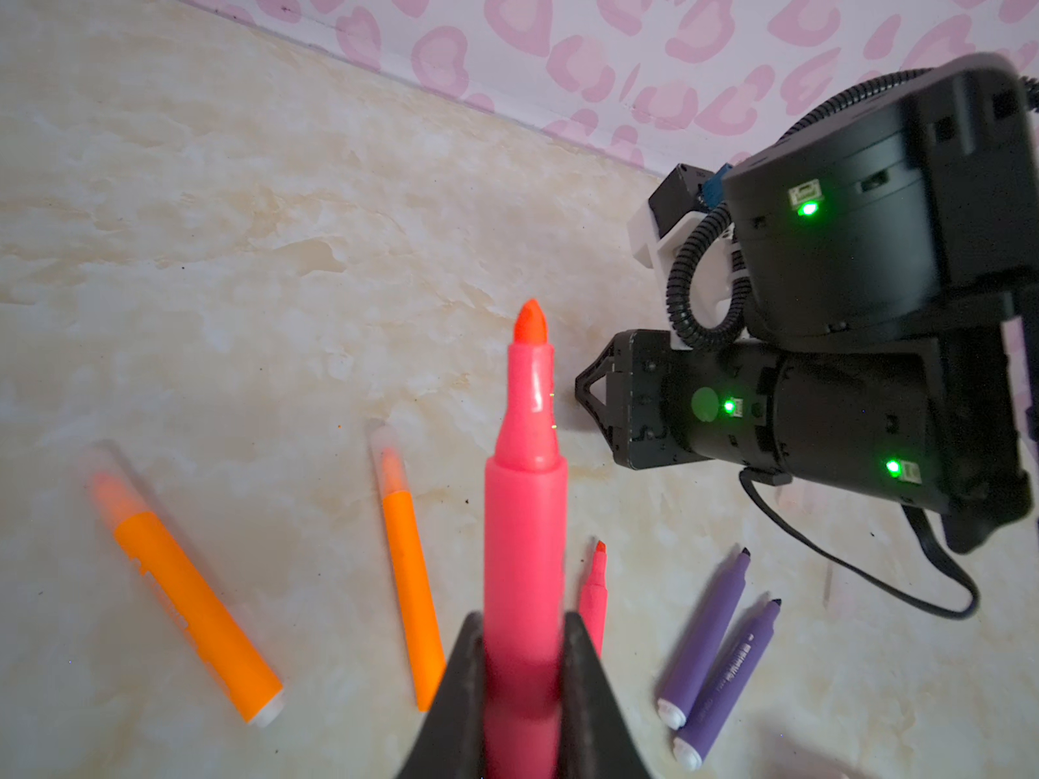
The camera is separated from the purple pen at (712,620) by 266 millimeters.
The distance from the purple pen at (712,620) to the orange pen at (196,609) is 268 millimeters.
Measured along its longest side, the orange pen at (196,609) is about 139 millimeters.
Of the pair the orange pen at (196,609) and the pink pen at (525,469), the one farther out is the orange pen.
